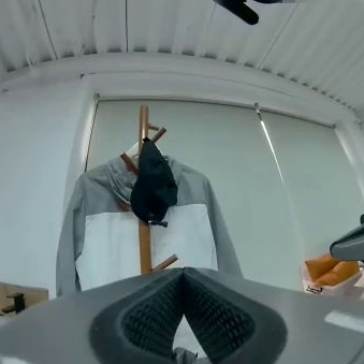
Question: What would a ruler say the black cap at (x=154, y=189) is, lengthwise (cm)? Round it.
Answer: Looks like 19 cm.

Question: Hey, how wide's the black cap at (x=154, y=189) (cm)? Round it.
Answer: Best guess: 12 cm.

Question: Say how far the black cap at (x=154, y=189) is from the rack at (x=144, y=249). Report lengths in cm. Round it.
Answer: roughly 17 cm

